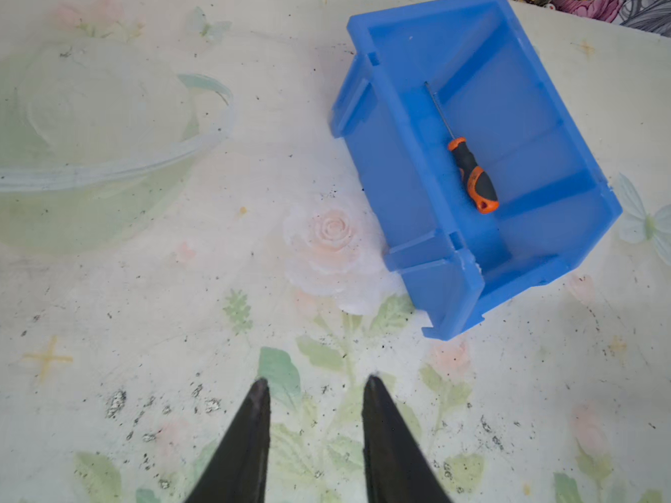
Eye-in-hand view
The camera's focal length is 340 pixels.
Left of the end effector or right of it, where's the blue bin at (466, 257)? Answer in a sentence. Pretty sure it's right.
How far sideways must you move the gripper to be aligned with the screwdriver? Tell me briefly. Maybe 164 mm to the right.
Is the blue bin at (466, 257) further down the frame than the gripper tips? No.
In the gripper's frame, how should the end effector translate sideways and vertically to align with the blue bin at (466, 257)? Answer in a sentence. You'd move 97 mm to the right and 37 mm down.
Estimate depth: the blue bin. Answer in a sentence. The camera is 219 mm from the blue bin.
